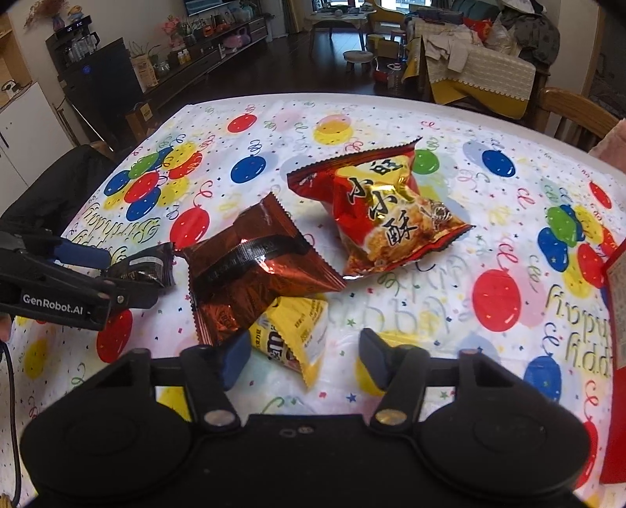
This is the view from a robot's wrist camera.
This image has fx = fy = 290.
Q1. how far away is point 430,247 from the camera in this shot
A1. roughly 18.2 cm

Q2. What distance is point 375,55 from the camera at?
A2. roughly 218.3 cm

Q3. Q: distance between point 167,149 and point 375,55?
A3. roughly 273.6 cm

